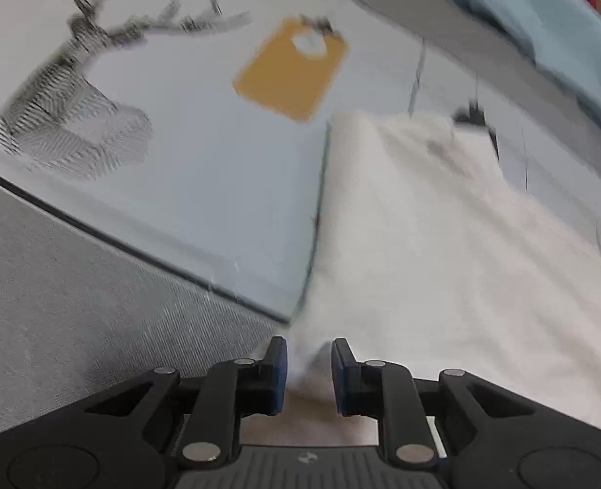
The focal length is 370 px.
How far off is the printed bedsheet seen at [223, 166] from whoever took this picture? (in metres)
0.217
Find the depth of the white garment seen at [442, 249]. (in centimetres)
24.4
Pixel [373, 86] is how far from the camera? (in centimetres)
28.1
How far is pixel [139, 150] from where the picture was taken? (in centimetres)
20.5
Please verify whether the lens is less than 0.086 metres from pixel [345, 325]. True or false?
False
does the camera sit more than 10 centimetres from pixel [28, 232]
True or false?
True
